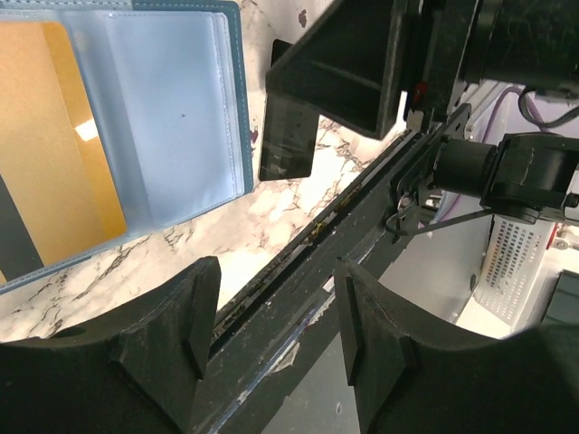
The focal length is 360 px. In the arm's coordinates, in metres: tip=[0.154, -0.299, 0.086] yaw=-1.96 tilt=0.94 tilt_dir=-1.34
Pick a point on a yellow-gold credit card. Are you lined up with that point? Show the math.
Yellow-gold credit card: at (59, 199)
Going straight down, the gripper lands at: (179, 221)
Error right in the image ≈ -0.057 m
Error up in the image ≈ 0.031 m
Image right, in the arm's axes = (cos(yaw), sin(yaw)) = (cos(-1.96), sin(-1.96)) = (-0.379, -0.925)
Image up, in the arm's axes = (-sin(yaw), cos(yaw)) = (0.925, -0.379)
Move = error right × image right + error up × image up = -0.057 × (-0.379, -0.925) + 0.031 × (0.925, -0.379) = (0.050, 0.041) m
Target = tip + move = (0.154, -0.299) + (0.050, 0.041) = (0.204, -0.258) m
Distance to move = √(0.050² + 0.041²) = 0.065 m
Lined up (within 0.02 m)? 0.065 ≥ 0.02, so no
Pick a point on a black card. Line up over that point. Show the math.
Black card: at (290, 128)
Going straight down, the gripper lands at: (179, 221)
Error right in the image ≈ 0.089 m
Error up in the image ≈ 0.042 m
Image right, in the arm's axes = (cos(yaw), sin(yaw)) = (cos(-1.96), sin(-1.96)) = (-0.379, -0.925)
Image up, in the arm's axes = (-sin(yaw), cos(yaw)) = (0.925, -0.379)
Move = error right × image right + error up × image up = 0.089 × (-0.379, -0.925) + 0.042 × (0.925, -0.379) = (0.005, -0.098) m
Target = tip + move = (0.154, -0.299) + (0.005, -0.098) = (0.159, -0.397) m
Distance to move = √(0.005² + (-0.098)²) = 0.098 m
Lined up already (within 0.02 m)? 0.098 ≥ 0.02, so no
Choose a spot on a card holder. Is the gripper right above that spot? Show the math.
Card holder: at (164, 79)
Going straight down, the gripper lands at: (179, 221)
Error right in the image ≈ -0.007 m
Error up in the image ≈ 0.074 m
Image right, in the arm's axes = (cos(yaw), sin(yaw)) = (cos(-1.96), sin(-1.96)) = (-0.379, -0.925)
Image up, in the arm's axes = (-sin(yaw), cos(yaw)) = (0.925, -0.379)
Move = error right × image right + error up × image up = -0.007 × (-0.379, -0.925) + 0.074 × (0.925, -0.379) = (0.071, -0.022) m
Target = tip + move = (0.154, -0.299) + (0.071, -0.022) = (0.225, -0.321) m
Distance to move = √(0.071² + (-0.022)²) = 0.074 m
Lined up (within 0.02 m)? 0.074 ≥ 0.02, so no
